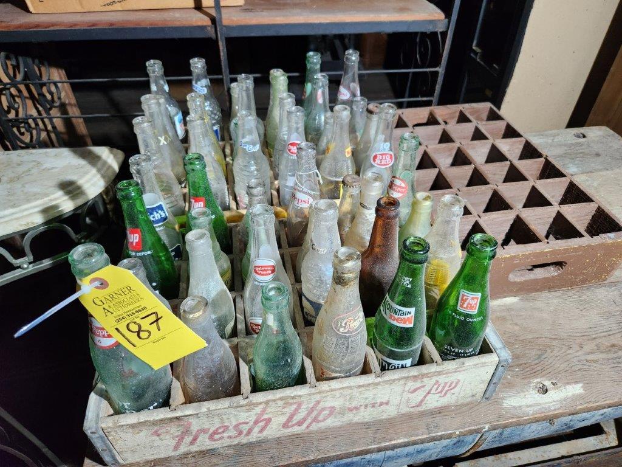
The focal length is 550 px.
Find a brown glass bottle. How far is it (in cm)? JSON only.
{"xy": [380, 256], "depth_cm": 77.4}
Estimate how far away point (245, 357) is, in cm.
70.8
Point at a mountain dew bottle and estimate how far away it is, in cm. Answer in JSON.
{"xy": [403, 310], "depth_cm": 69.6}
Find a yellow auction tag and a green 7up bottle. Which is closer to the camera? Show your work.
Yellow auction tag: at (138, 318), depth ≈ 59.0 cm
Green 7up bottle: at (464, 303), depth ≈ 72.1 cm
Comparison: 59.0 < 72.1
Closer to the camera: yellow auction tag
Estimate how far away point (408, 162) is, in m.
0.891
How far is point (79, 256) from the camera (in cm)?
59.3
